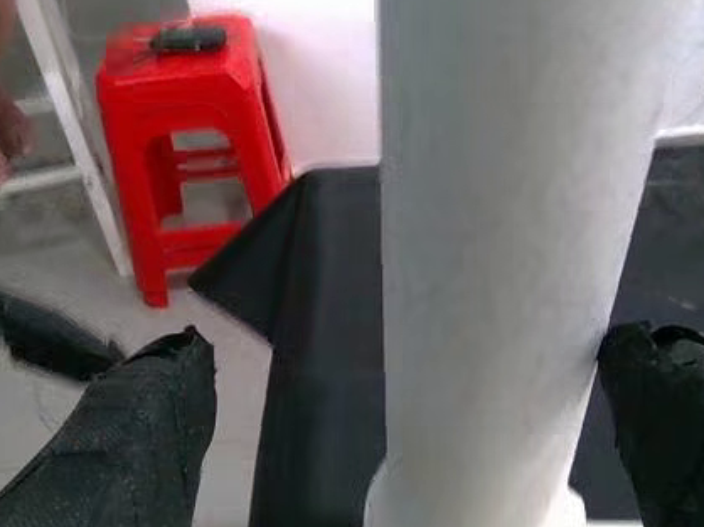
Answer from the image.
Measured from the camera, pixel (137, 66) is 43 in away.
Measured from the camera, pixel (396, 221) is 4 in away.
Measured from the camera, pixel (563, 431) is 4 in away.
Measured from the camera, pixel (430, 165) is 4 in away.
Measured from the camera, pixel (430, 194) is 4 in away.
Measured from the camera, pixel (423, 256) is 4 in away.
